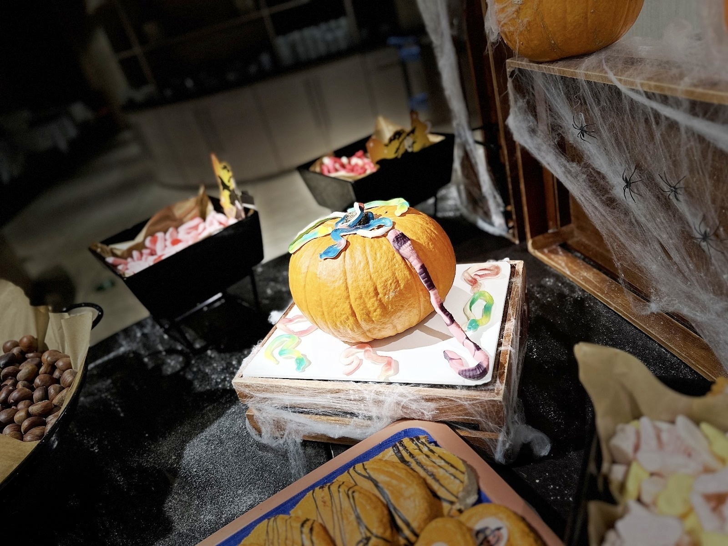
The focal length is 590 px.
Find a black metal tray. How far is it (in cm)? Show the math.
Location: (194, 267)
Opposite edges: (130, 289), (261, 242)
Size in the image = sqrt((261 - 130)**2 + (289 - 242)**2) = 139 px
Actual size ~ 24.9 cm
Distance from the camera = focal length * actual size / size in the image = 590 * 24.9 / 139 = 105.7 cm
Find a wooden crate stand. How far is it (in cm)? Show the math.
Location: (446, 400)
Opposite edges: (247, 418), (520, 366)
Size in the image = sqrt((520 - 247)**2 + (418 - 366)**2) = 278 px
Actual size ~ 34.7 cm
Distance from the camera = focal length * actual size / size in the image = 590 * 34.7 / 278 = 73.6 cm
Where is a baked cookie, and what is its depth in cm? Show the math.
Location: (437, 472)
Opposite edges: (396, 442), (476, 500)
Size in the image = sqrt((476 - 396)**2 + (500 - 442)**2) = 99 px
Actual size ~ 10.7 cm
Distance from the camera = focal length * actual size / size in the image = 590 * 10.7 / 99 = 63.8 cm
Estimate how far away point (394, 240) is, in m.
0.724
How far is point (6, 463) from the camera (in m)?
0.741
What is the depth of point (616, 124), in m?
0.780
